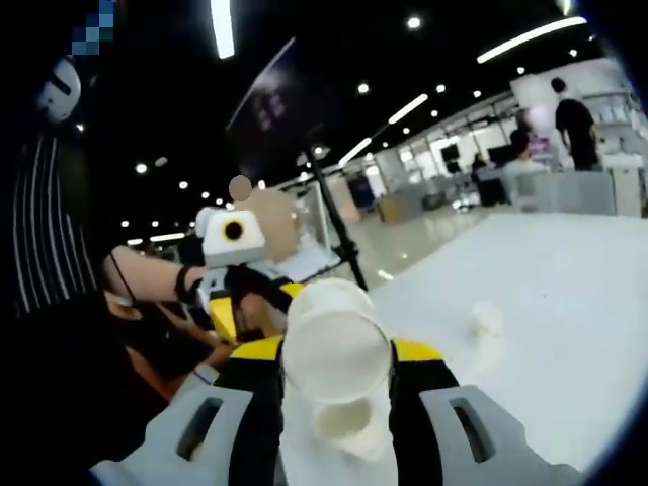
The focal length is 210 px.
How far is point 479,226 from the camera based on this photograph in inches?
34.06

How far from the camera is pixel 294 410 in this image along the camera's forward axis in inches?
12.40

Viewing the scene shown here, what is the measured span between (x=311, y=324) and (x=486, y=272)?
0.602 m

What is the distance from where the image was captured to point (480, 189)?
12.475 ft

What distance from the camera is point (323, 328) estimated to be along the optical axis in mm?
94

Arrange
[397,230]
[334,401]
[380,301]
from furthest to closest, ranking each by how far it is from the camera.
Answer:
1. [397,230]
2. [380,301]
3. [334,401]

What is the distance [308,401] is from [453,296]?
0.423m

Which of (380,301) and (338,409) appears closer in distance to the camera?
(338,409)

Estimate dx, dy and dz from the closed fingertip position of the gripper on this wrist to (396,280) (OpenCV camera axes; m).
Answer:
(0.200, 0.064, 0.592)

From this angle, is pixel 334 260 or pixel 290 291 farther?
pixel 334 260

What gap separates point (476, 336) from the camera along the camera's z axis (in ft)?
1.056

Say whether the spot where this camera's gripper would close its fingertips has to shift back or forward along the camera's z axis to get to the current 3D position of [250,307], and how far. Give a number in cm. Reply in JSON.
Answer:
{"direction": "forward", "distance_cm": 11.7}

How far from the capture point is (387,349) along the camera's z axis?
93 mm

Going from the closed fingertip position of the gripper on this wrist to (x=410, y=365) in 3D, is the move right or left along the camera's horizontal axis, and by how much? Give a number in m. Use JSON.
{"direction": "right", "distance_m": 0.022}

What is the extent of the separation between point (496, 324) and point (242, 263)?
15.71 inches

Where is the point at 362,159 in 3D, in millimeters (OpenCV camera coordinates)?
(738, -2348, 5425)

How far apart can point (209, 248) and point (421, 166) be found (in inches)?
224.44

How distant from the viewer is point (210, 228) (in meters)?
0.219

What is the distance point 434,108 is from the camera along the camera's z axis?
4273 millimetres

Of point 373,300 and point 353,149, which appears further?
point 353,149

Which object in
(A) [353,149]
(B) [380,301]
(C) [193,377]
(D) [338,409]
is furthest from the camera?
(A) [353,149]

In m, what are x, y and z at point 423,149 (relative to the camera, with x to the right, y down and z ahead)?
(2.285, -2.526, 4.838)

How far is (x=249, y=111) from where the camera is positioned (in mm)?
670

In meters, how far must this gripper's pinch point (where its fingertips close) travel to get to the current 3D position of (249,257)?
0.170

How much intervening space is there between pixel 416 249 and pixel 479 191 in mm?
2301

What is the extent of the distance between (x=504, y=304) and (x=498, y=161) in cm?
500.3

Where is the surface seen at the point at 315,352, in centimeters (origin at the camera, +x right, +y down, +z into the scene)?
(-0.9, 4.9, 9.0)
